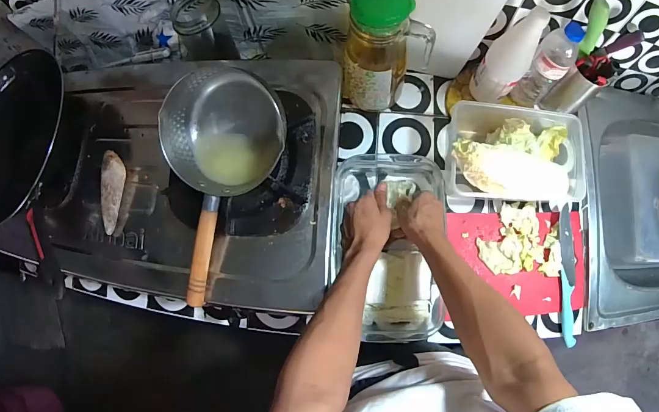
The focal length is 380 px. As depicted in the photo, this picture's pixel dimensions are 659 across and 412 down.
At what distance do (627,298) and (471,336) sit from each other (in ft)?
1.506

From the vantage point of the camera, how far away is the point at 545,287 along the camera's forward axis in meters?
0.566

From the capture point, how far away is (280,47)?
664 millimetres

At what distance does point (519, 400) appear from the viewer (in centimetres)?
28.2

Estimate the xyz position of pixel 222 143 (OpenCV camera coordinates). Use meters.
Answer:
(-0.152, -0.086, 0.513)

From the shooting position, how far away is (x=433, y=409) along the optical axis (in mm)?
355

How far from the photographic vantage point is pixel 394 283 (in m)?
0.572

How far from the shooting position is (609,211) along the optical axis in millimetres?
590

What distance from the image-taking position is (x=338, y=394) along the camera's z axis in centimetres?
34.8

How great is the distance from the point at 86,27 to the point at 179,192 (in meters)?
0.456

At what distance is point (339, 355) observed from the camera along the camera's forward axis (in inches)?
15.30

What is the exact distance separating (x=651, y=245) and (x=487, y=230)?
37.0 centimetres

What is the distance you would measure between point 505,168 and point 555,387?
0.337 metres

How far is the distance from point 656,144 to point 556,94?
278 mm

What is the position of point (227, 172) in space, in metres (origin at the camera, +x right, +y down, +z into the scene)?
(-0.143, -0.045, 0.512)

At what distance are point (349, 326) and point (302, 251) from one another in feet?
0.435

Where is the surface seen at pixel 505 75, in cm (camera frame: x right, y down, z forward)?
(28.0, -20.7, 53.0)

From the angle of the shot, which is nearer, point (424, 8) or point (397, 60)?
point (424, 8)

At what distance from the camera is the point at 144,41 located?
0.651 m
